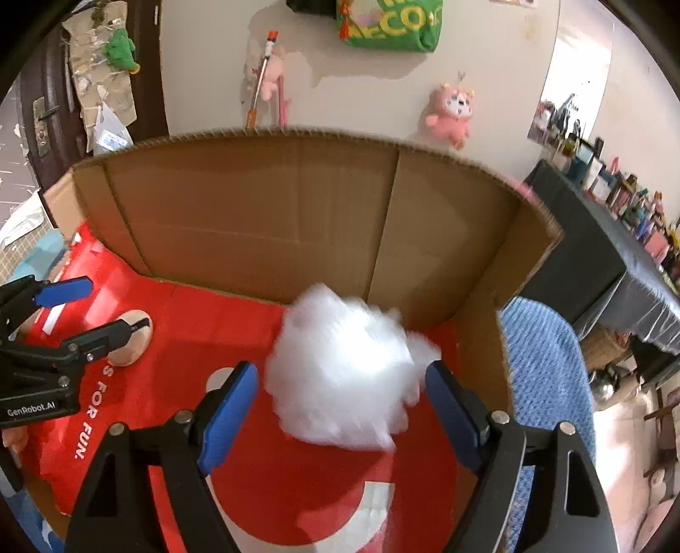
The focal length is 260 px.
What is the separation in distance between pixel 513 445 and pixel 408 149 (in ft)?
0.39

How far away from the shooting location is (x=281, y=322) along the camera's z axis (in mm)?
197

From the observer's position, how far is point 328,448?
0.14m

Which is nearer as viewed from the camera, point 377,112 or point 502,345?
point 502,345

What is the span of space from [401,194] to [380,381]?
0.09 metres

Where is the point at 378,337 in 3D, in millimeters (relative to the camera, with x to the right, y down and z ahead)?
(19, 20, 126)

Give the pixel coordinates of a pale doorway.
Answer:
[578,51]

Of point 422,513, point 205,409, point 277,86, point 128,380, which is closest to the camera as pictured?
point 205,409

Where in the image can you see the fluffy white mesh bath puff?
(344,374)

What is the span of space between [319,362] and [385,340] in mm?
34

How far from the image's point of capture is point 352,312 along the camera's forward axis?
13.2 centimetres

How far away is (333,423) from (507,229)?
0.426 ft

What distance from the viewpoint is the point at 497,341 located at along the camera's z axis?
4.54 inches

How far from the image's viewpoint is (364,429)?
0.11 meters

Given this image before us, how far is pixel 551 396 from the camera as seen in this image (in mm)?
170

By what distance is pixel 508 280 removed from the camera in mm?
117

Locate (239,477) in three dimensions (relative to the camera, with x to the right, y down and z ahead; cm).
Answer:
(-6.3, 11.3, 12.4)

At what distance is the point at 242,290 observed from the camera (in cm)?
20.1

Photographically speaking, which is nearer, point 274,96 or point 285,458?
point 285,458
